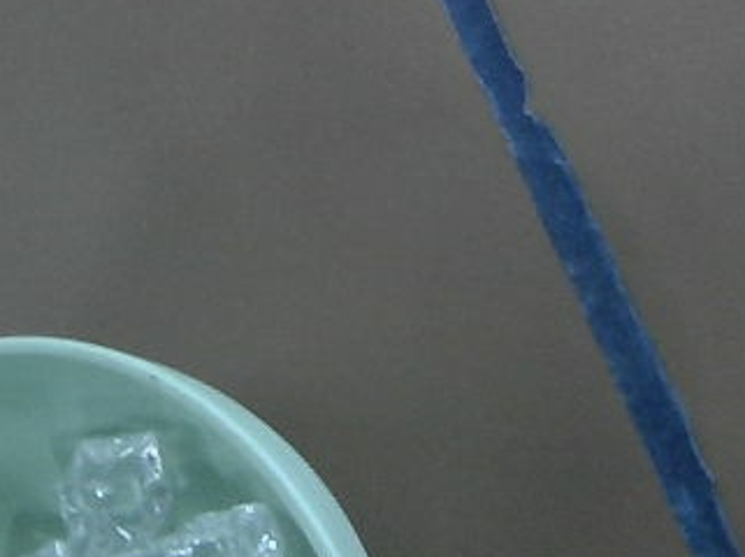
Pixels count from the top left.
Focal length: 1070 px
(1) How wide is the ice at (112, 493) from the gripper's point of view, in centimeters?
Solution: about 2.3 centimeters
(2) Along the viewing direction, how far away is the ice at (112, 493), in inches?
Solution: about 9.2 inches
